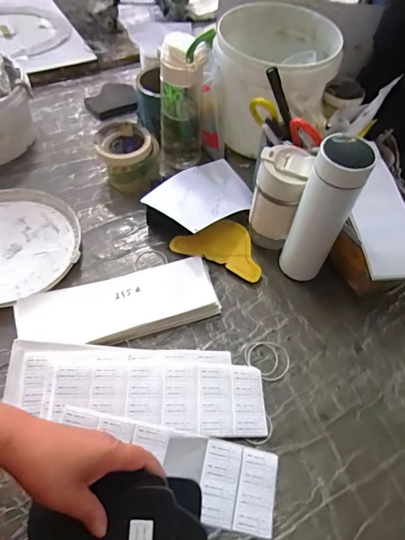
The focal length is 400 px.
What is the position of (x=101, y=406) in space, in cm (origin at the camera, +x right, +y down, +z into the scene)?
(-11.8, 16.0, 47.3)

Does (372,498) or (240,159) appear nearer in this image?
(372,498)

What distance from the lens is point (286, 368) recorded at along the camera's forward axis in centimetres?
53.0

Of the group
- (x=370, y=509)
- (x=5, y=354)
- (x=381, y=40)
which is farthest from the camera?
(x=381, y=40)

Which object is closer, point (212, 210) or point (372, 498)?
point (372, 498)

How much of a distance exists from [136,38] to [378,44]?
440 millimetres

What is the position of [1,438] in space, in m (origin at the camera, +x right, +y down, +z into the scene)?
(-0.165, 0.139, 0.335)

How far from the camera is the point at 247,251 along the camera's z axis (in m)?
0.623

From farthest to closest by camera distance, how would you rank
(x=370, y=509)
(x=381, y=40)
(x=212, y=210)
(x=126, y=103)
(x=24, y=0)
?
(x=24, y=0) > (x=126, y=103) > (x=381, y=40) > (x=212, y=210) > (x=370, y=509)

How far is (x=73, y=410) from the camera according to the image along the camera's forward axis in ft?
1.540

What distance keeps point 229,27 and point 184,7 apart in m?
0.411

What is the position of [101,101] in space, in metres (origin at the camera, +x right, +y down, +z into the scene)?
(-0.208, -0.348, 0.816)

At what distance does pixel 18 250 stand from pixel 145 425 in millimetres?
335

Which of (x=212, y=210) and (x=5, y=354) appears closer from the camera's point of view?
(x=5, y=354)

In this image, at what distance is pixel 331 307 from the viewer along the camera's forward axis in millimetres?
587

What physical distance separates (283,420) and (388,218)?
1.027ft

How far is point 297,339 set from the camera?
55.5 centimetres

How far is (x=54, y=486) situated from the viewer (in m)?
0.330

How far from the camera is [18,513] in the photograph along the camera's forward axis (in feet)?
1.395

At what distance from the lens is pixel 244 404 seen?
1.607 feet

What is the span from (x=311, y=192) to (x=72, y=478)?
39.5cm

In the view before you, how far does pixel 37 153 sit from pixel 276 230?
46.4 cm

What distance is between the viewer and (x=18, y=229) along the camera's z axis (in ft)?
2.078
